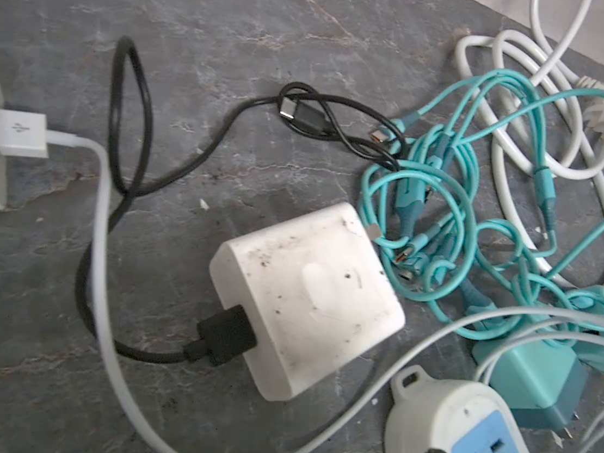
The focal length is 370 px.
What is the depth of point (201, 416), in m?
0.131
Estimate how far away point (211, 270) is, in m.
0.145
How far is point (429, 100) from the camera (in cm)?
24.8
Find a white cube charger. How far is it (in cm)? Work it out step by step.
Position in the image: (304, 275)
Edges: (277, 225), (338, 368)
Size in pixels = √((338 − 277)² + (368 − 225)²) = 155 px
Real size ≈ 5.2 cm
Depth = focal length × real size ÷ size in pixels = 370 × 5.2 ÷ 155 = 12.4 cm
